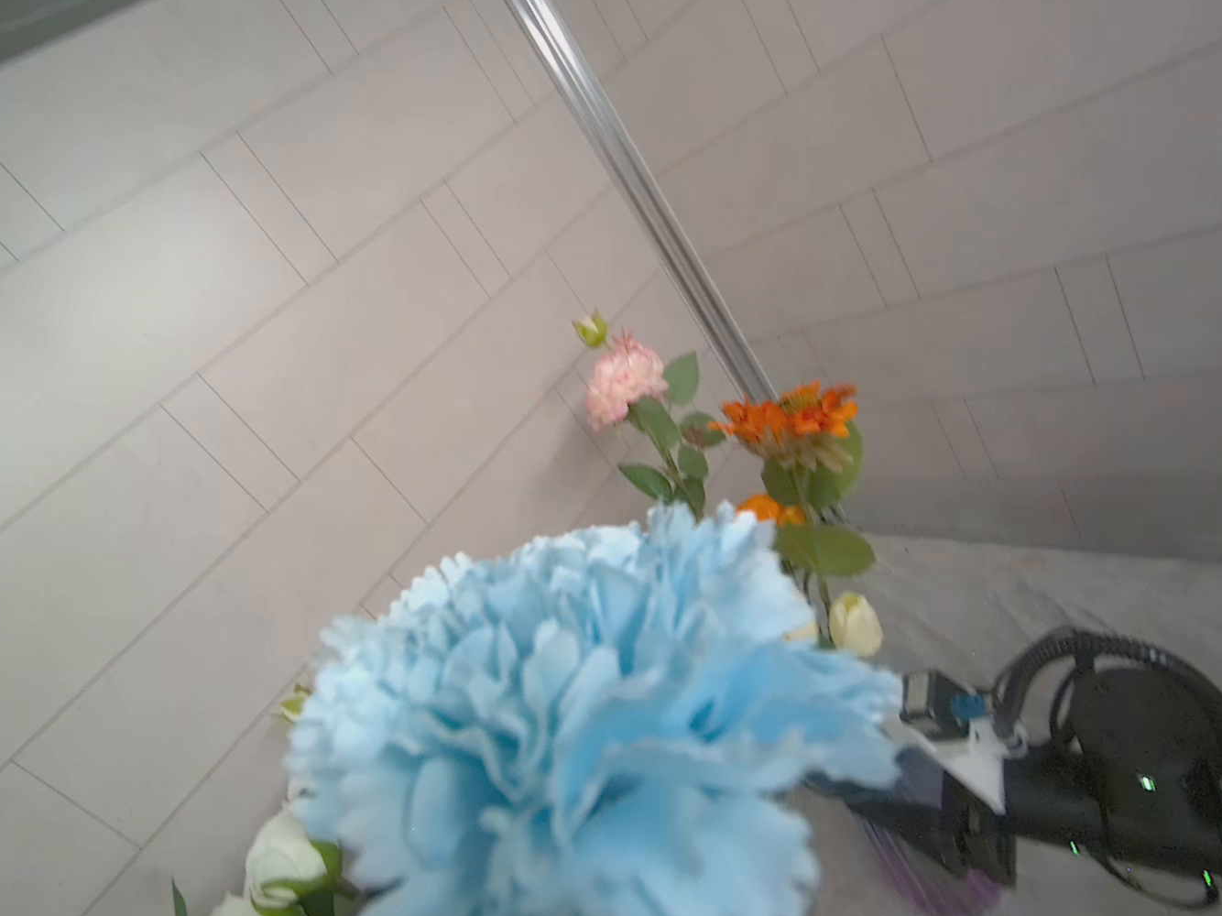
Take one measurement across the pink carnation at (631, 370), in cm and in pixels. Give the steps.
True span ≈ 6.9 cm
Endpoints: (586, 400), (657, 355)
Span in the image = sqrt((657 - 586)^2 + (400 - 355)^2) = 84 px
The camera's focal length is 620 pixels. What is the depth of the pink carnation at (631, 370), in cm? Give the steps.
Distance from the camera = focal length * true span / span in the image = 620 * 6.9 / 84 = 50.9 cm
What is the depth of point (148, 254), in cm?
50.9
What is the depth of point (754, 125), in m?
0.668
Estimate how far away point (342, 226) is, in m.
0.600
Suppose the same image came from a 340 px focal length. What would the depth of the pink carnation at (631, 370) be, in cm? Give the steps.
Distance from the camera = focal length * true span / span in the image = 340 * 6.9 / 84 = 27.9 cm
